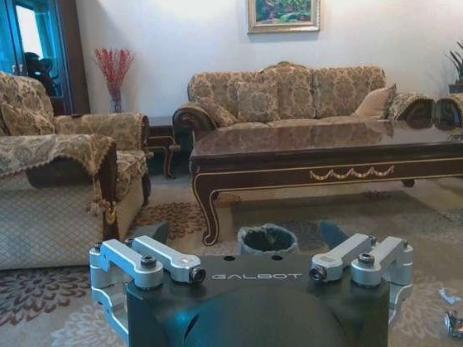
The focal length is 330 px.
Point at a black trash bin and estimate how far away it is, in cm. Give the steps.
Pixel: (268, 239)
Endpoints: (237, 238), (297, 241)
Apparent size = √((297 − 237)² + (241 − 238)²) = 60 px
Real size ≈ 23.5 cm
Depth = focal length × real size / apparent size = 330 × 23.5 / 60 = 129.2 cm
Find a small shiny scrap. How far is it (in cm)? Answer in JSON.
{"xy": [456, 325], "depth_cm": 108.7}
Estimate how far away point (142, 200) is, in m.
2.281
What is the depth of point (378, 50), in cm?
364.4
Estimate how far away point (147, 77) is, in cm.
358.9
